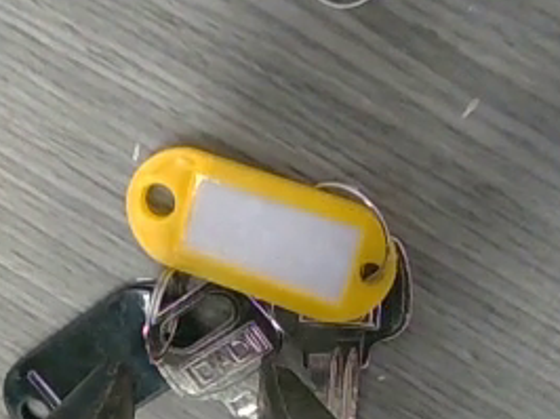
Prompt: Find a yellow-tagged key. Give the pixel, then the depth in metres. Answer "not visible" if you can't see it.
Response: [260, 234], 0.141 metres

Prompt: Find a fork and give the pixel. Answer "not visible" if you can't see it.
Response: not visible

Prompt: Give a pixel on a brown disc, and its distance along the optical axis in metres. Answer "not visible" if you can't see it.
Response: not visible

